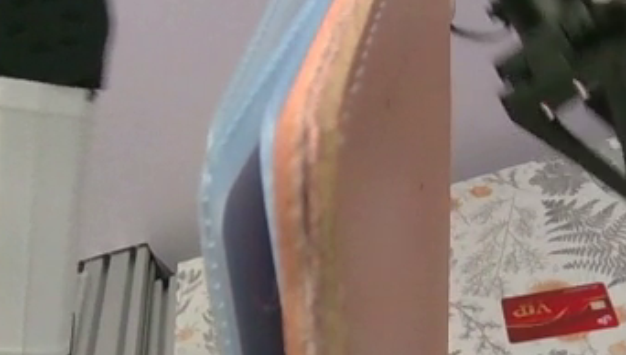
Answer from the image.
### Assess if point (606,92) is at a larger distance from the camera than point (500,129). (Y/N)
N

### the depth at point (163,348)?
717 millimetres

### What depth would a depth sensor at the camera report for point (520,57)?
418 millimetres

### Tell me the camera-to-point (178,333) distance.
726 millimetres

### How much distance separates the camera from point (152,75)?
767 millimetres

